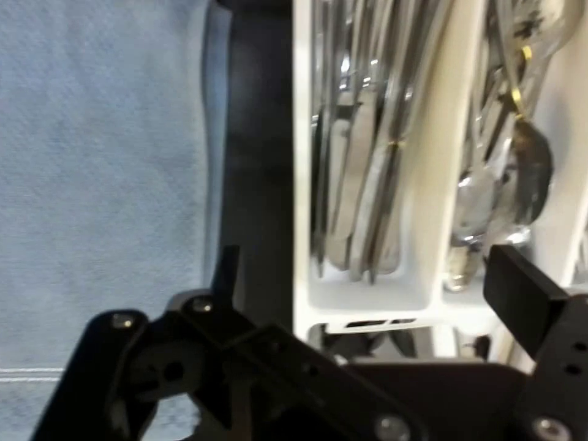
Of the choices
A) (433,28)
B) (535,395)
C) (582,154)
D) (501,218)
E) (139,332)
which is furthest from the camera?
(501,218)

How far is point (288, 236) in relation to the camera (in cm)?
31.8

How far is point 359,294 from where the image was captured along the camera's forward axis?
1.067ft

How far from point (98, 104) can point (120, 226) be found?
3.11 inches

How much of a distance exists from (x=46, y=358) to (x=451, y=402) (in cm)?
31.9

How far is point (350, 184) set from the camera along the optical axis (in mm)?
306

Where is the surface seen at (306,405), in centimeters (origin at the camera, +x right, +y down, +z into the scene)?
(0.2, 3.1, 7.6)

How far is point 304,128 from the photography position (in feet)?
0.839

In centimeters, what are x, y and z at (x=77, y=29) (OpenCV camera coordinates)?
(-12.2, -10.8, 25.1)

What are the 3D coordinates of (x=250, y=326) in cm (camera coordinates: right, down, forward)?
(-1.0, 2.4, 10.1)

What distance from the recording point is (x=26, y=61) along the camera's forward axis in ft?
0.836

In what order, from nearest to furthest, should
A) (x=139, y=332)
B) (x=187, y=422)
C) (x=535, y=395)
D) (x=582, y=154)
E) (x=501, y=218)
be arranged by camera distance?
(x=535, y=395), (x=139, y=332), (x=582, y=154), (x=501, y=218), (x=187, y=422)

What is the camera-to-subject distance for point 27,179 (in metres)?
0.277

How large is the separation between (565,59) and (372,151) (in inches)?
5.37

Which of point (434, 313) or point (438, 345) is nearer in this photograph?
point (434, 313)

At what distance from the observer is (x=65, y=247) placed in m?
0.295

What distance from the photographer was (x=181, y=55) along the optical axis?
261mm

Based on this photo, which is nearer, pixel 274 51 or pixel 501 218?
pixel 274 51

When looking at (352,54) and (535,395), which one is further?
(352,54)

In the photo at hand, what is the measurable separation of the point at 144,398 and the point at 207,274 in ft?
0.677

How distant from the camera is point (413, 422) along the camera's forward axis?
0.070 metres

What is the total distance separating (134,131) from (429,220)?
0.647ft

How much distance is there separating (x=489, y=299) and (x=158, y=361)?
0.114m
